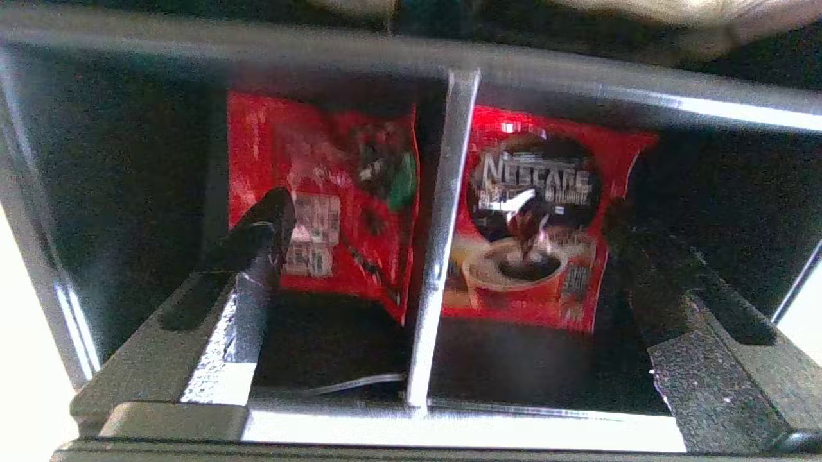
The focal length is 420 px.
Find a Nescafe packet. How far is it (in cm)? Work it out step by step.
Position in the image: (341, 156)
Edge pixels: (309, 291), (327, 112)
Size in pixels = √((327 − 309)² + (291 − 112)²) = 180 px
Physical size ≈ 6.0 cm
Depth = focal length × physical size ÷ size in pixels = 420 × 6.0 ÷ 180 = 14.0 cm
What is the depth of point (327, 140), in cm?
12.8
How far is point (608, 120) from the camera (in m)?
0.106
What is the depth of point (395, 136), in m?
0.126
